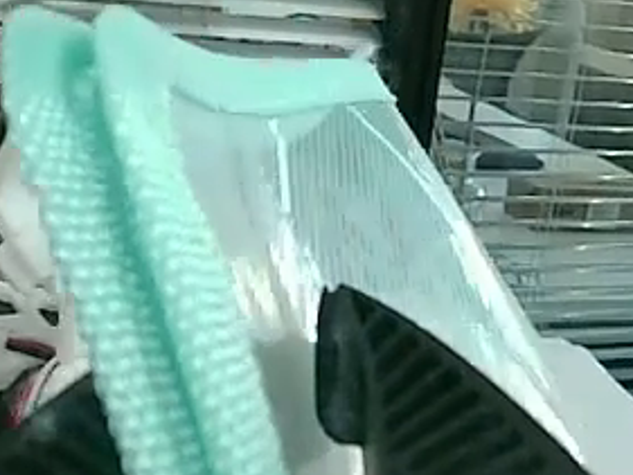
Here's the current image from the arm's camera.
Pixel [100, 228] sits 4.5in from the camera.
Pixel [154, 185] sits 4.5in from the camera.
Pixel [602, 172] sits 39.6in from the camera.
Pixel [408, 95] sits 35.0in from the camera.
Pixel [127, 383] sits 4.1in from the camera.
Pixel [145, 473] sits 4.0in from the camera.
